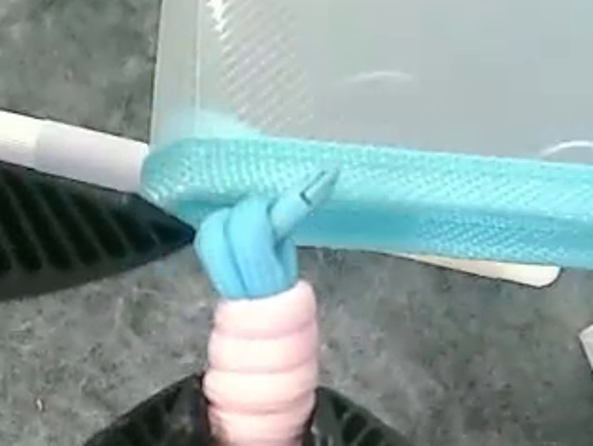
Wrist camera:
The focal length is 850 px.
<question>How far is pixel (148, 443) from where the picture was taken?</question>
<answer>0.115 meters</answer>
<question>How much distance separates the camera from pixel (252, 305)?</question>
<answer>0.124 meters</answer>
<question>How far into the scene is pixel (223, 227), counting from the camera?</question>
<answer>0.124 meters</answer>
<question>Pixel (469, 395) is how far from the camera?</question>
<answer>0.213 meters</answer>
<question>Where along the depth axis is pixel (501, 127), counting from the camera?</question>
<answer>0.215 meters</answer>
<question>Length of the straight line joining pixel (501, 127) and pixel (469, 395)?</question>
<answer>0.068 meters</answer>
<question>Estimate depth: pixel (246, 327).</question>
<answer>0.124 meters</answer>
<question>What's the range from the camera to pixel (25, 118)?</question>
<answer>0.200 meters</answer>
